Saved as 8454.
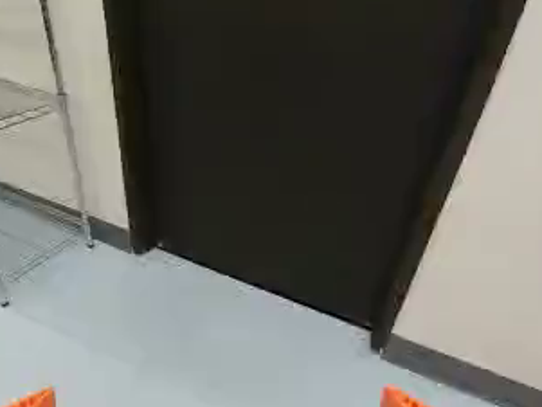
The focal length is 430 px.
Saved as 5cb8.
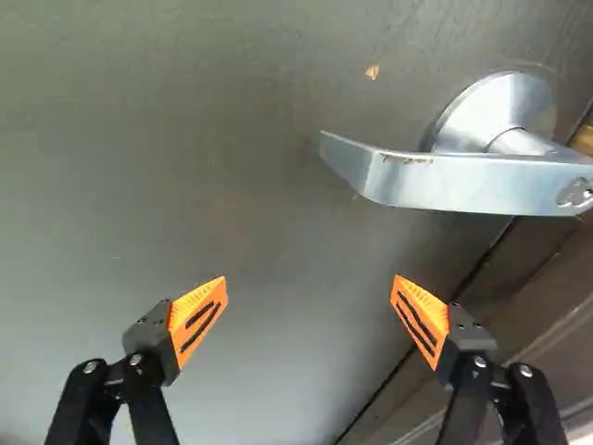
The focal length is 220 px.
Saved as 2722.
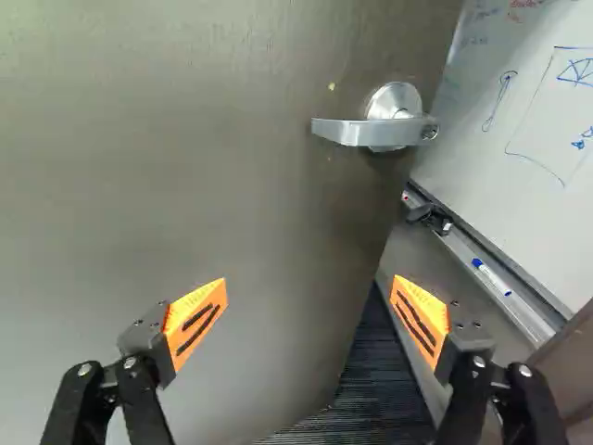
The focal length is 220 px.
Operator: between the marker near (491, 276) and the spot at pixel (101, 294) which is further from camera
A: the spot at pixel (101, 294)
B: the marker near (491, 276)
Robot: B
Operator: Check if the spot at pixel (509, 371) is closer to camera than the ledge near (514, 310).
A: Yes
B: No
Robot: A
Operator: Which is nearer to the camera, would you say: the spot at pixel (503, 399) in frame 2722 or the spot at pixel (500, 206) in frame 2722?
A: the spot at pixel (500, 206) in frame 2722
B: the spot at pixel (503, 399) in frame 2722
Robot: B
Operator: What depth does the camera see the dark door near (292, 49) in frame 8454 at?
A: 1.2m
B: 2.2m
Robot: A
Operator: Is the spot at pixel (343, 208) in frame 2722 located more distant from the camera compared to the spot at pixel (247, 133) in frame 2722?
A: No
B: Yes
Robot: B
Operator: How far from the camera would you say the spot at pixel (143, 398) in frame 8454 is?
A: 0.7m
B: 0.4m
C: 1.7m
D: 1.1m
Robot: D
